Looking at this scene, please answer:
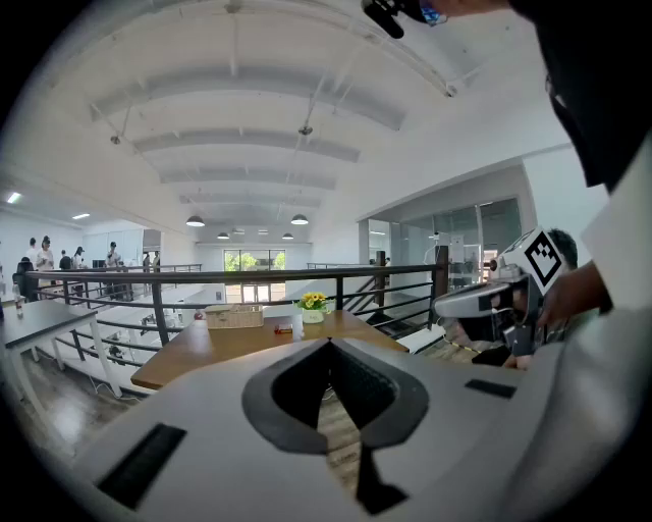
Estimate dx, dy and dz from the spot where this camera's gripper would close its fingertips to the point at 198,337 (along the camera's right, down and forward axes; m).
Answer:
(-0.614, 0.305, 0.446)

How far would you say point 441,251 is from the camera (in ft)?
6.10

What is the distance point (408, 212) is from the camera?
12.351 feet

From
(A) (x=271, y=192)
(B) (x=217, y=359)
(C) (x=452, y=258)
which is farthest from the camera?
(A) (x=271, y=192)

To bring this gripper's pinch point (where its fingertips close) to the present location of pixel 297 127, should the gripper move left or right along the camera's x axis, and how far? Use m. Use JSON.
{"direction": "left", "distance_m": 0.620}

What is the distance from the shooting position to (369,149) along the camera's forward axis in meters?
3.16

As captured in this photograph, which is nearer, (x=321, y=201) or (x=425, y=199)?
(x=425, y=199)

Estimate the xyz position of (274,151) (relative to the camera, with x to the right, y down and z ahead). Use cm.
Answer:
(-131.7, -281.0, 329.1)

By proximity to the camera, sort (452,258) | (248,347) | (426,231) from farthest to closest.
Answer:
(426,231)
(452,258)
(248,347)

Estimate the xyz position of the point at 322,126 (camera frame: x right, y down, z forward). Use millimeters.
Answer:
(-87, -2863, 2630)

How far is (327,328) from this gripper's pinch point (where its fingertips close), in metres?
0.72

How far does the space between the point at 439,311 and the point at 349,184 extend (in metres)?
4.62

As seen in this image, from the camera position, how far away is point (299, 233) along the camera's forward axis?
20.508 feet

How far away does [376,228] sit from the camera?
15.824 feet

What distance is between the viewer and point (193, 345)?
1.604 ft

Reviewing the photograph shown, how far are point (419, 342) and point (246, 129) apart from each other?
488.1cm

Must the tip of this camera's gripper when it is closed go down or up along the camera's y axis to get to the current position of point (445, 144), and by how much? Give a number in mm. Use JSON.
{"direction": "up", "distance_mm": 1733}

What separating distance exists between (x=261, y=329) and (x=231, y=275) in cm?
45.1

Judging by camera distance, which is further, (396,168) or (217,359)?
(396,168)

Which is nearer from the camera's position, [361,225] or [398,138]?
[398,138]

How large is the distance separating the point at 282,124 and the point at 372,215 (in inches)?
116.48

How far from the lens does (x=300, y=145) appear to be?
3095mm

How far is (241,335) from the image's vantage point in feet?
2.12

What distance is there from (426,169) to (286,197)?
4.77 meters

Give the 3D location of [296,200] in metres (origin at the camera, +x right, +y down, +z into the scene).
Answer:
(-1.136, -2.376, 5.603)

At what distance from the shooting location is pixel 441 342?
1.65 metres

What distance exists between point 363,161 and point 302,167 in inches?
70.59
